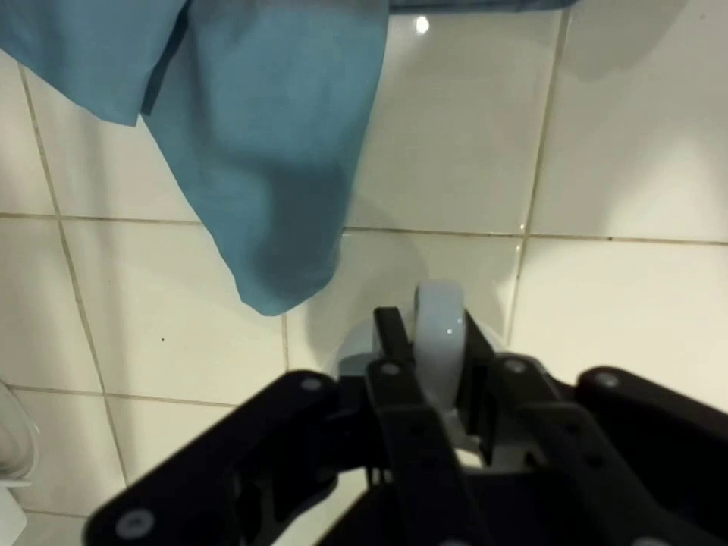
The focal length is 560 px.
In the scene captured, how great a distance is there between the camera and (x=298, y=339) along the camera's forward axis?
0.286 meters

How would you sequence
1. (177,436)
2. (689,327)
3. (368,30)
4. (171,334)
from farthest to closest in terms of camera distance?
(177,436)
(171,334)
(689,327)
(368,30)

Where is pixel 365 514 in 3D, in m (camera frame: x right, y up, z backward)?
(0.000, -0.038, -0.087)

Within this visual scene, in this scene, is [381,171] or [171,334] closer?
[381,171]

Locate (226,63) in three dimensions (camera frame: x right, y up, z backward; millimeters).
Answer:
(-50, 77, -200)

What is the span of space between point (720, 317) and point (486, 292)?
0.102m

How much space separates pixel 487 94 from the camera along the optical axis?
0.737 ft

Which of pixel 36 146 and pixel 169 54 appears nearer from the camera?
pixel 169 54

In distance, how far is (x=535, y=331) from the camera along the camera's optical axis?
272 mm

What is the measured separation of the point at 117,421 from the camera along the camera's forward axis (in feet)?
1.065

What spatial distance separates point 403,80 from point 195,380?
0.193 m

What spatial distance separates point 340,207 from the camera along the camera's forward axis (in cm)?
23.5

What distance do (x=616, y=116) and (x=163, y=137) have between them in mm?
183

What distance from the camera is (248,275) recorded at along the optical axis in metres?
0.249

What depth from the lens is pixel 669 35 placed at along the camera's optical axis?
21.1 centimetres

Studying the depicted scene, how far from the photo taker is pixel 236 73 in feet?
0.665

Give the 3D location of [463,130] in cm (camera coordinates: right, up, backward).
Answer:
(4.0, 5.9, -23.2)

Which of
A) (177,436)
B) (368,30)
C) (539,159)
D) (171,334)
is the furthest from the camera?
(177,436)

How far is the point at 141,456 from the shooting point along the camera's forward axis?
336 millimetres

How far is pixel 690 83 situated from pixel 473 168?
0.083 m

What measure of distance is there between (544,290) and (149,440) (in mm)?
242

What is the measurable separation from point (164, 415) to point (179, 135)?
0.173m

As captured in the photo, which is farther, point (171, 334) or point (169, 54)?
point (171, 334)
